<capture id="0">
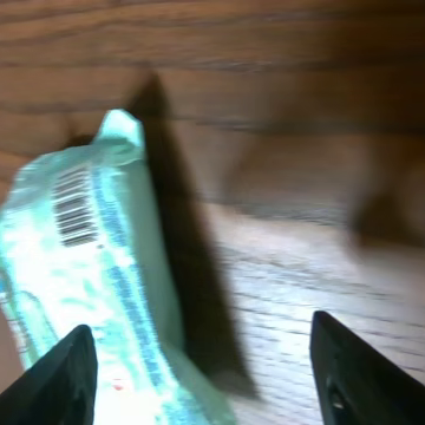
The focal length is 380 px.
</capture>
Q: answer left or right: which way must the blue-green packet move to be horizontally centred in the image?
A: right
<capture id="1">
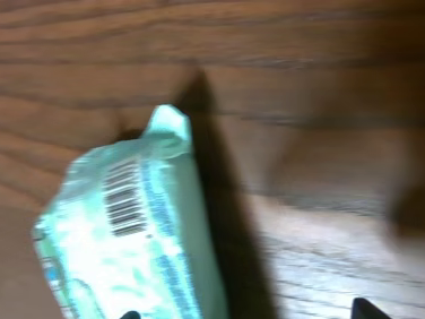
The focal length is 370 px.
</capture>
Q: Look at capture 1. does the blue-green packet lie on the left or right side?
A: left
